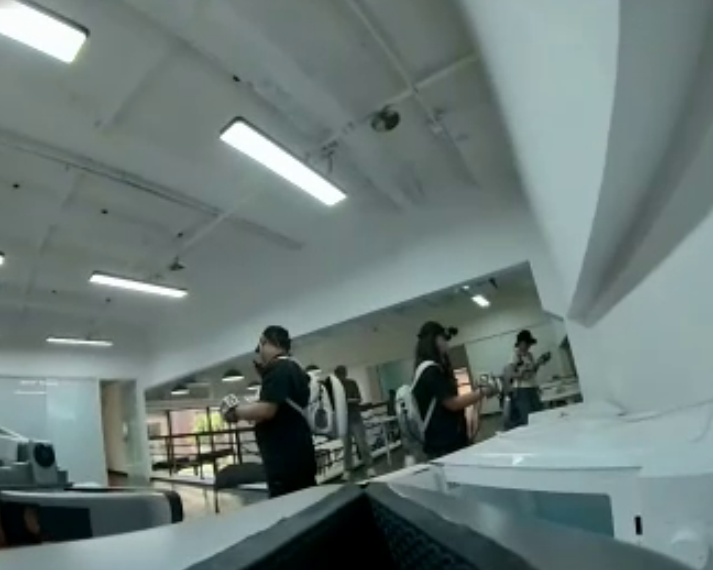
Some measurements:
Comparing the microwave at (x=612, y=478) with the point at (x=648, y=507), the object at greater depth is the microwave at (x=612, y=478).
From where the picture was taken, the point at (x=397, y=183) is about 3.44 metres away.
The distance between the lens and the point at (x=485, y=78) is 2.09 metres.
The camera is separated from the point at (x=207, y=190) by 3.24 metres.
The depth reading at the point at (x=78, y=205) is 3.00 metres.
